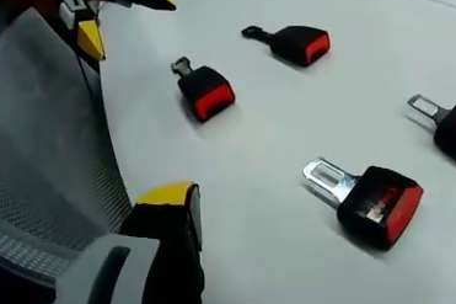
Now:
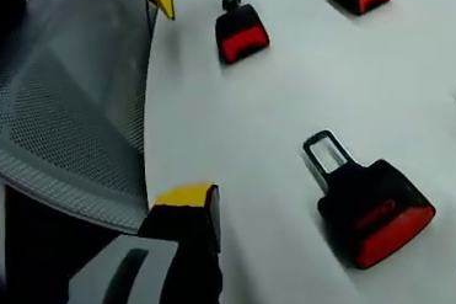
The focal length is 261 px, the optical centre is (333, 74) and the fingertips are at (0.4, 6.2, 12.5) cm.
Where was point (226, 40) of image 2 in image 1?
[198, 100]
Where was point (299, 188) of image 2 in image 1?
[310, 208]
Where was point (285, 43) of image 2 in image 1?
[248, 98]
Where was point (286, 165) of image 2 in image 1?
[292, 195]
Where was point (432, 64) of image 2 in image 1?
[377, 95]
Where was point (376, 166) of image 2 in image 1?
[369, 171]
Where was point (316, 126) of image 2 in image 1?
[308, 157]
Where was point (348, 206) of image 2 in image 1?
[360, 203]
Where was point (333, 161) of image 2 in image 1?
[332, 179]
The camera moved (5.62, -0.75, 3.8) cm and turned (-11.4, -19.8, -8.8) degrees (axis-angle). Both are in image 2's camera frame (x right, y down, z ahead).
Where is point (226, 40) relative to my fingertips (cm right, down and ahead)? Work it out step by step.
Match in image 1: (198, 100)
Lens distortion: too large to triangulate
Depth by eye ≈ 23.6 cm
Right of the camera ≈ -10.4 cm
Down from the camera ≈ -3.4 cm
Offset = (right, down, depth) − fingertips = (-10.4, -3.4, 23.6) − (0.4, 6.2, 12.5) = (-10.8, -9.6, 11.1) cm
Between the fingers? no
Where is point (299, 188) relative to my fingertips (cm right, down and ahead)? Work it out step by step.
Match in image 1: (310, 208)
Lens distortion: significant, but it mostly cancels in the depth
Without the rotation = (310, 208) rotated by (11.4, 19.8, 8.8) degrees = (384, 151)
Shift in x = 384 − 299 = 85 px
Pixels from centre = 384 − 333 = 51 px
Depth = (focal length × move right − pixels from centre × move ahead) / shift = (261 × 5.62 − 51 × 3.8) / 85 = (1466.82 − 193.8) / 85 = 1273.02 / 85 = 15.0 cm
Right of the camera ≈ -2.2 cm
Down from the camera ≈ 7.1 cm
Offset = (right, down, depth) − fingertips = (-2.2, 7.1, 15.0) − (0.4, 6.2, 12.5) = (-2.6, 0.9, 2.5) cm
Between the fingers? no
